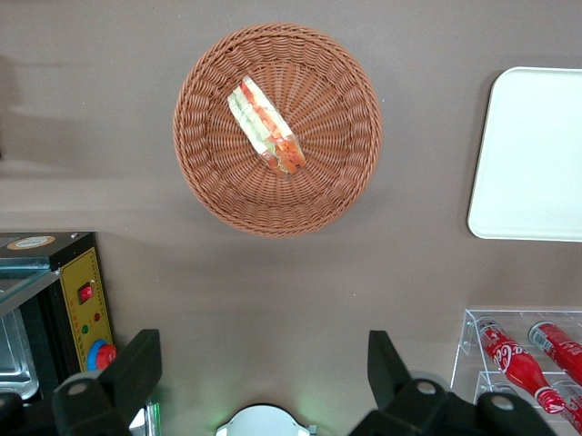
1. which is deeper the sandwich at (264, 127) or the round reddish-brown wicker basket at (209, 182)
the round reddish-brown wicker basket
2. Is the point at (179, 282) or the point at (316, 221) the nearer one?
the point at (316, 221)
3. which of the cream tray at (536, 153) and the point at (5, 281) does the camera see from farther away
the cream tray at (536, 153)
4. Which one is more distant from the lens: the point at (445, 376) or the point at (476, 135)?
the point at (445, 376)
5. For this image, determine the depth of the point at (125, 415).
around 11.7cm
